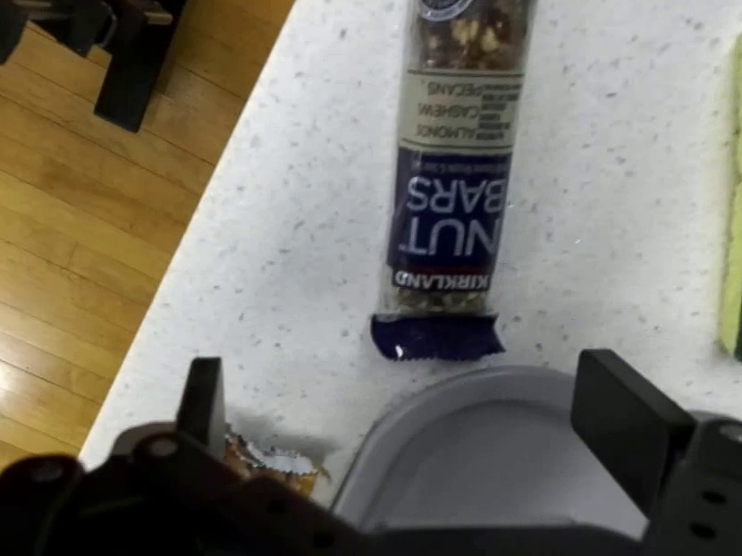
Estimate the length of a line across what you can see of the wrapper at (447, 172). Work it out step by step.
True size: about 3.4 cm
Edges: (397, 168), (508, 179)
Apparent size = sqrt((508 - 397)^2 + (179 - 168)^2) = 112 px
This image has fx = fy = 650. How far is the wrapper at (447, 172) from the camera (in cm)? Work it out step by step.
Depth = focal length * true size / apparent size = 650 * 3.4 / 112 = 19.7 cm
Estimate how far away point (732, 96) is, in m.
0.204
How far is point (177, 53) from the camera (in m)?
1.022
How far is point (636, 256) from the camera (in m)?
0.226
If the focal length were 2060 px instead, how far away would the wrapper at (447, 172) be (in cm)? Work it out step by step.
Depth = focal length * true size / apparent size = 2060 * 3.4 / 112 = 62.5 cm
